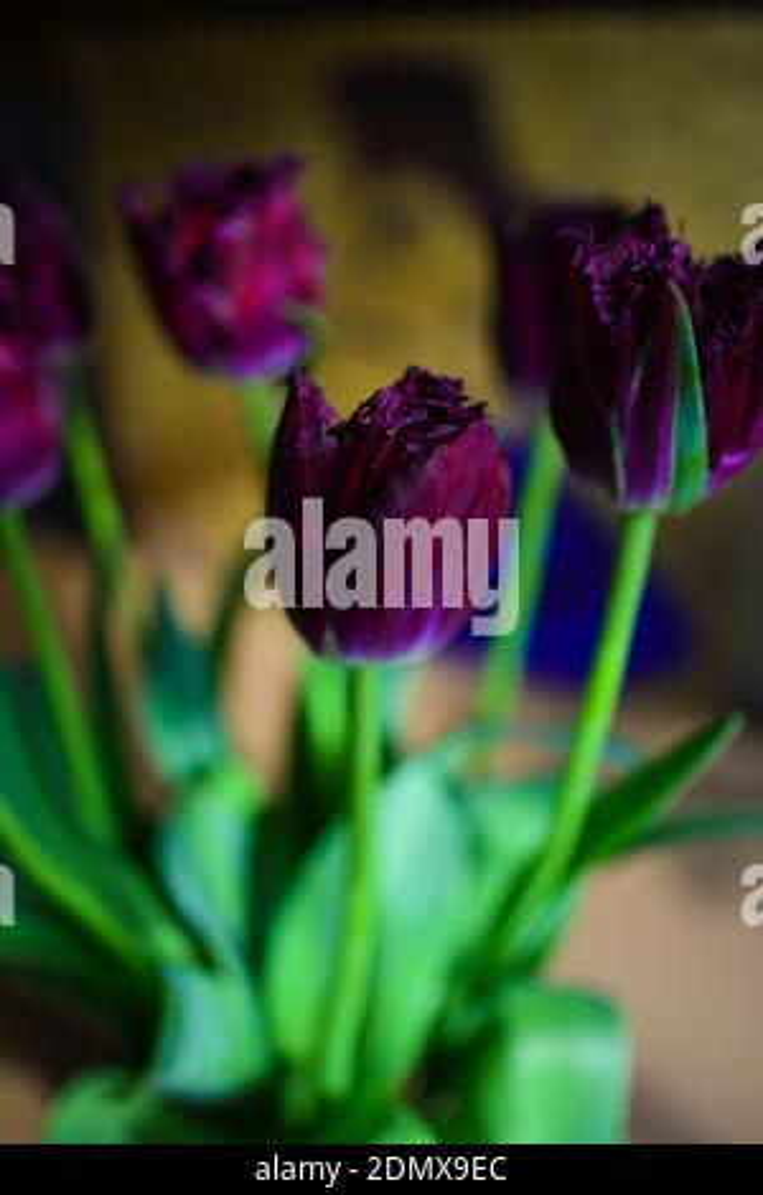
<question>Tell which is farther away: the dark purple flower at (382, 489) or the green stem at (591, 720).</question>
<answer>The green stem</answer>
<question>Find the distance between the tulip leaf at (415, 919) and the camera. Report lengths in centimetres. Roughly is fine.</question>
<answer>Approx. 56 centimetres</answer>
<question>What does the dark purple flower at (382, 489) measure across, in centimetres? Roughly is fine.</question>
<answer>Approx. 6 centimetres</answer>
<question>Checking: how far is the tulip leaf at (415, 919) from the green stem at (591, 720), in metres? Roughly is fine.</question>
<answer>Approx. 0.10 metres</answer>
